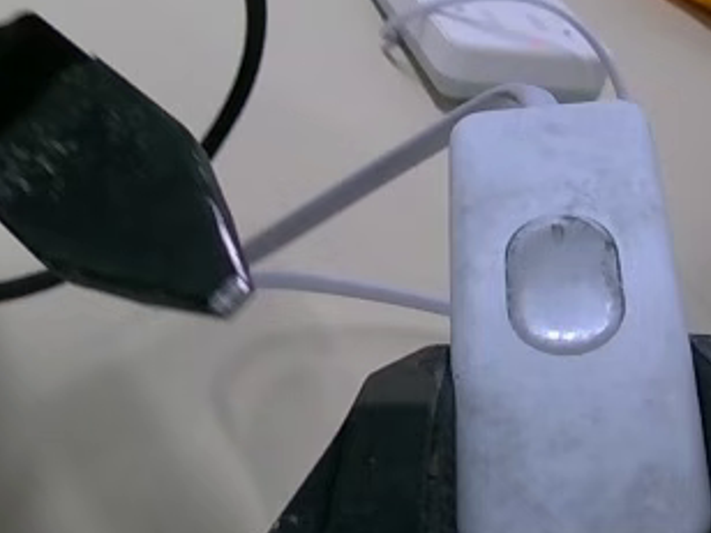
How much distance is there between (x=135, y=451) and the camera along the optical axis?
24.7cm

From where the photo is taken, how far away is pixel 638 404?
8.4 centimetres

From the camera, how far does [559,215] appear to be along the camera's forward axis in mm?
98

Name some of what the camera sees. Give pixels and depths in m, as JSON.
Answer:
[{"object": "switch", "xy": [578, 347], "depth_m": 0.089}]

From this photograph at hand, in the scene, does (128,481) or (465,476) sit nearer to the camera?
(465,476)

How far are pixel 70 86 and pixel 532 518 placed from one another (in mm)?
109

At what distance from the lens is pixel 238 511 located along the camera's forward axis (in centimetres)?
23.9

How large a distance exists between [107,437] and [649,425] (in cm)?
19.2

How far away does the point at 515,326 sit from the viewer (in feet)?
0.301

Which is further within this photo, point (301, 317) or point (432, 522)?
point (301, 317)

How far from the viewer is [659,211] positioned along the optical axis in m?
0.097

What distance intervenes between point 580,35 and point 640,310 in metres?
0.397

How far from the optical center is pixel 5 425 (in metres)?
0.245

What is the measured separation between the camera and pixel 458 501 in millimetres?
85

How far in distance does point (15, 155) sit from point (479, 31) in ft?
1.024

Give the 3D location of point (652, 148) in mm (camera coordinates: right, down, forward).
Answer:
(34, -14, 102)

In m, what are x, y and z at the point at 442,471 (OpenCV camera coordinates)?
(0.007, 0.017, 0.076)

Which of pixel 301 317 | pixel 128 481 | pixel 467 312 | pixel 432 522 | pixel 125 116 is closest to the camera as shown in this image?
pixel 432 522
